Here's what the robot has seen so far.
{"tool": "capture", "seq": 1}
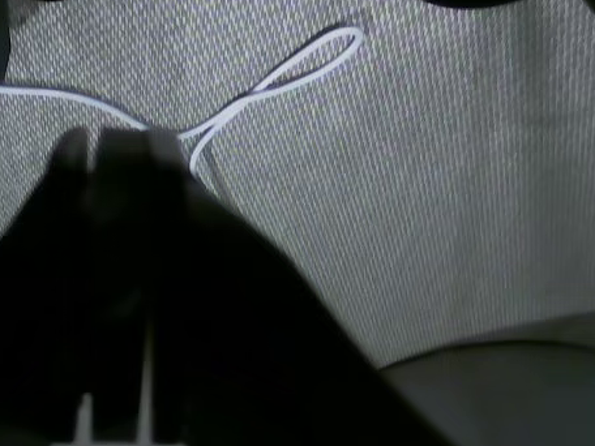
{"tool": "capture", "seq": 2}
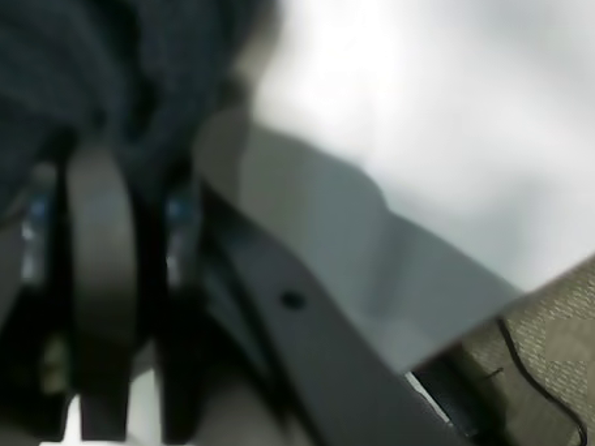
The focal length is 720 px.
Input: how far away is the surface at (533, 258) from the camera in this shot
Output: Roughly 15 centimeters
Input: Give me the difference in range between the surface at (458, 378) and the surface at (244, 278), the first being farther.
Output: Roughly 79 centimeters
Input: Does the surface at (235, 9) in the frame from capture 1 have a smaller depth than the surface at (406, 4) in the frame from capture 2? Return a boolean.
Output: False
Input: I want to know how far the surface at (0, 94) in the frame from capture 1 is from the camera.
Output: Roughly 70 centimeters
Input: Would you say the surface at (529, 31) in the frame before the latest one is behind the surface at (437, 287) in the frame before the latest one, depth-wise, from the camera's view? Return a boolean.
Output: False
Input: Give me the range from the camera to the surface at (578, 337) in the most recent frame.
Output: Roughly 87 centimeters
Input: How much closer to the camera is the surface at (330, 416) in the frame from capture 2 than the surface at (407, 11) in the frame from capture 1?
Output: 65 centimeters
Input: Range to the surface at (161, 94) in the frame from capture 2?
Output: Roughly 13 centimeters
